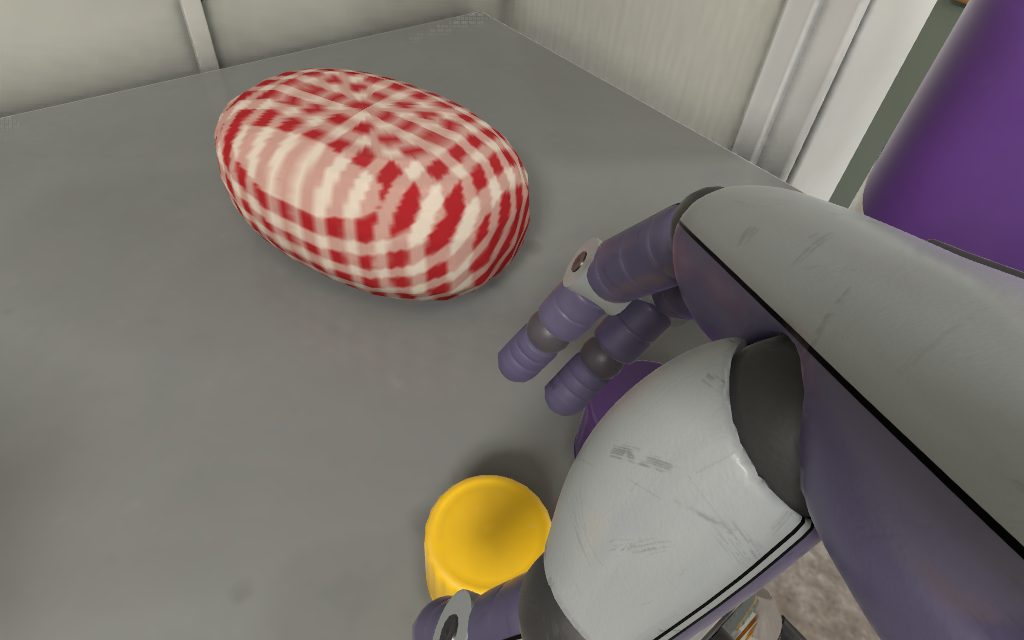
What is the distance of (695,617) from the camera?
8.6cm

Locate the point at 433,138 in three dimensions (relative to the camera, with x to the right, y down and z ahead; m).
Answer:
(-0.041, -0.095, 0.318)

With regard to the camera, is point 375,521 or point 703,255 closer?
point 703,255

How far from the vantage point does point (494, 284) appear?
373mm

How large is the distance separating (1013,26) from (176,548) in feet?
1.21

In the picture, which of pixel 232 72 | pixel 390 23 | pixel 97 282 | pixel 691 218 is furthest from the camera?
pixel 390 23

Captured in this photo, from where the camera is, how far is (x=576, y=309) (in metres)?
0.18

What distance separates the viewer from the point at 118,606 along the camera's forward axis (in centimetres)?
23.3

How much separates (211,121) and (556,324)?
0.41 metres

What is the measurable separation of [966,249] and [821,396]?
0.24 m

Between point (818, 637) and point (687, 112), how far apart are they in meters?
0.96

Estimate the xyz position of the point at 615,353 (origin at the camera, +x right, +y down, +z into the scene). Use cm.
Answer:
(3.4, 1.1, 19.8)

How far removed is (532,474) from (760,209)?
20.5cm

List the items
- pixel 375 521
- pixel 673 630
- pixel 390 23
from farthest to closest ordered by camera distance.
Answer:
pixel 390 23, pixel 375 521, pixel 673 630

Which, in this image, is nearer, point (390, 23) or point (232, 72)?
point (232, 72)

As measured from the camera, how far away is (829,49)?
448mm

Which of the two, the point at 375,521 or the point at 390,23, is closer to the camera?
the point at 375,521

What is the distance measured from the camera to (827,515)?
65 millimetres

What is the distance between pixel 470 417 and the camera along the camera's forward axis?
0.30m

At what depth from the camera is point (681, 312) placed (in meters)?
0.18

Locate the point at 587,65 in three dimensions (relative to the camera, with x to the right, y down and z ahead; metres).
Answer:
(0.081, -0.274, 0.654)

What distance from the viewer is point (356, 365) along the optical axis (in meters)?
0.32
